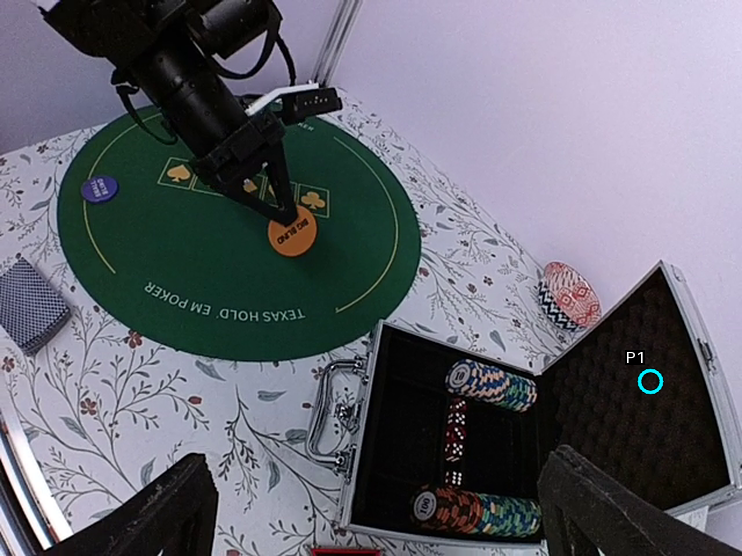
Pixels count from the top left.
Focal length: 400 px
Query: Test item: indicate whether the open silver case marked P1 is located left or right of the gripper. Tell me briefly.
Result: That's right.
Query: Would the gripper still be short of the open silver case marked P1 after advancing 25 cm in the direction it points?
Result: no
